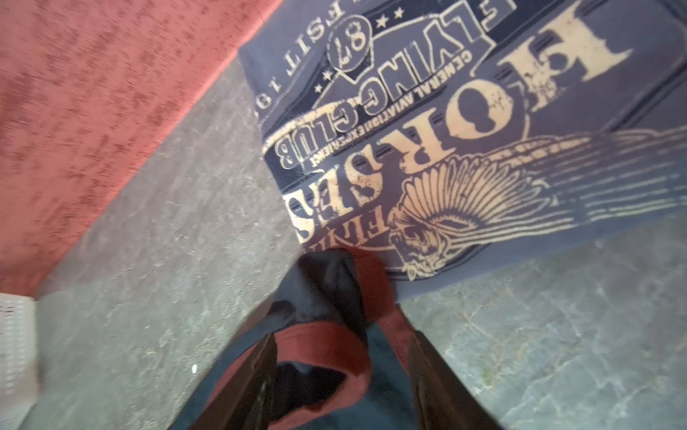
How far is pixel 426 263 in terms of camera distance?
0.428 feet

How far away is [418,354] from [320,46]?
7.91 inches

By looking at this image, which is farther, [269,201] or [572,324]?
[269,201]

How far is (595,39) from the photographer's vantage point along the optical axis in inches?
4.37

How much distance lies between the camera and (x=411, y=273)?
0.441ft

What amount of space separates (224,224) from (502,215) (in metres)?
0.24

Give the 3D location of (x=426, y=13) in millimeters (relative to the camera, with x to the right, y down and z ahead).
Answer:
(55, -115, 152)

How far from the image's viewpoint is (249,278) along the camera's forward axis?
0.23 m

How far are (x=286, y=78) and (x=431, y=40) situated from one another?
116mm

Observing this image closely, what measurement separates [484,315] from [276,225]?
17.0 cm

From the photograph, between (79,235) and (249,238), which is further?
(79,235)

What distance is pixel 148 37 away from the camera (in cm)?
26.5

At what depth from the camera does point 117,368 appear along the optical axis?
1.006ft

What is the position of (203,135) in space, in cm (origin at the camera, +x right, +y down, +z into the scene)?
(-16.9, -8.5, 30.1)

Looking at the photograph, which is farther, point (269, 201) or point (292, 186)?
point (269, 201)

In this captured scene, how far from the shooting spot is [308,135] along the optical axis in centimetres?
19.0

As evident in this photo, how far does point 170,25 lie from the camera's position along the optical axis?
265 mm
